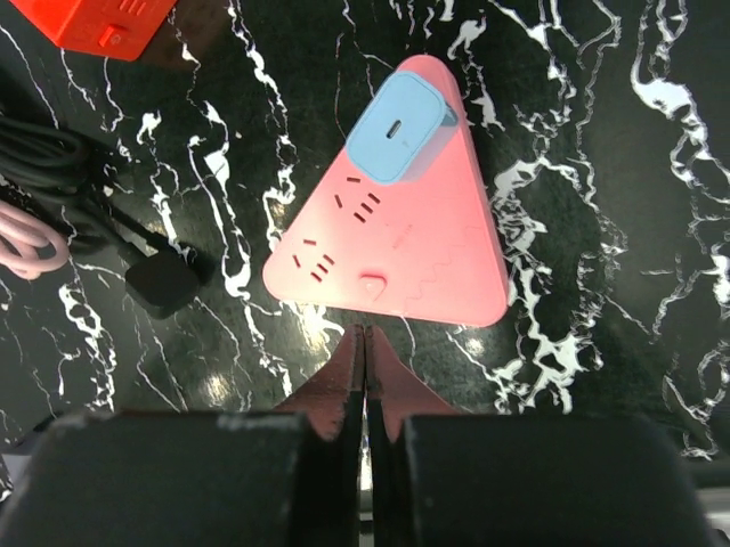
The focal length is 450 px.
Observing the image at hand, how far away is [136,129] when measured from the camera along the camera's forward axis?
269 millimetres

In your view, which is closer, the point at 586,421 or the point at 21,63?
the point at 586,421

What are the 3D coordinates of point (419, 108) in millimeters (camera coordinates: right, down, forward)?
(19, -65, 171)

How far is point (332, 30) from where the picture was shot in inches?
9.26

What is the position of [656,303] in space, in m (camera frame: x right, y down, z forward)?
(0.168, 0.015, 0.259)

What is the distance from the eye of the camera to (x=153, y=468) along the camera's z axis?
0.102 feet

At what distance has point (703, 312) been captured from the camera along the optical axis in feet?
0.841

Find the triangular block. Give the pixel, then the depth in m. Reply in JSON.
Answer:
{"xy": [399, 252], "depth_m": 0.230}

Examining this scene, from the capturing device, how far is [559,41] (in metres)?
0.222

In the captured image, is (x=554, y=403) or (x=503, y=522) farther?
(x=554, y=403)

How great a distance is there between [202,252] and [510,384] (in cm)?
21.9

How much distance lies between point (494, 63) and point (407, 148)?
95 millimetres

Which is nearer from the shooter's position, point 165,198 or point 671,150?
point 671,150

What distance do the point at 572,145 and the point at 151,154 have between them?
245mm

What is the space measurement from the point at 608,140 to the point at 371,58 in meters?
0.133

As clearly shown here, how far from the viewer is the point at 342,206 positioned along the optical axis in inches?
9.22

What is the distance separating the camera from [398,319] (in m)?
0.286

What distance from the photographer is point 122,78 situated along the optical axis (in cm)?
26.0
